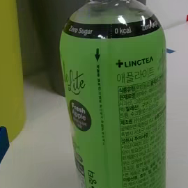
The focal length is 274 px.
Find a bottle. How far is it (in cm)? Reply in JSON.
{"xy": [115, 108], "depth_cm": 14.4}
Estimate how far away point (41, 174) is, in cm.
26.9
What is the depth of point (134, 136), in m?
0.152
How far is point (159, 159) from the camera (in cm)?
17.0
